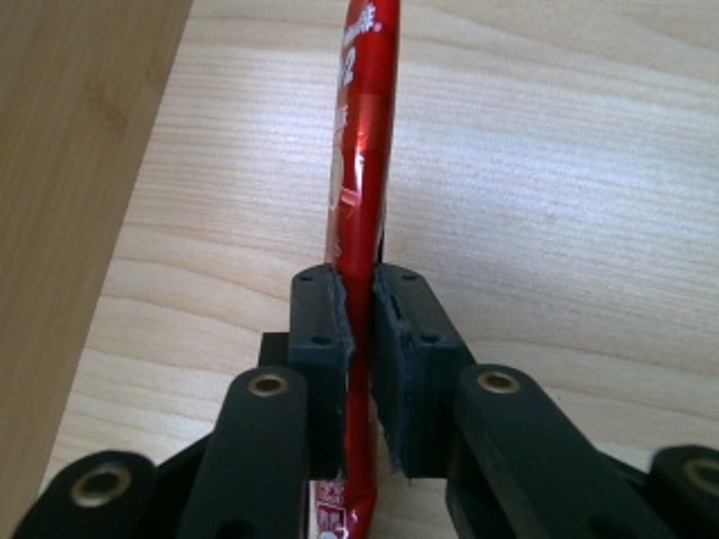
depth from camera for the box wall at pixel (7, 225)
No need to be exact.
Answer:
approx. 12 cm
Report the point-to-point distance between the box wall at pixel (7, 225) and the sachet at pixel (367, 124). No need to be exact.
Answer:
approx. 10 cm
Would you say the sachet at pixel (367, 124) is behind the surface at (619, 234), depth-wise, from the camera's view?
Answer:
nope
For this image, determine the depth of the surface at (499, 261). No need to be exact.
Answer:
approx. 15 cm
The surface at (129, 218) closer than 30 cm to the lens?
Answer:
yep
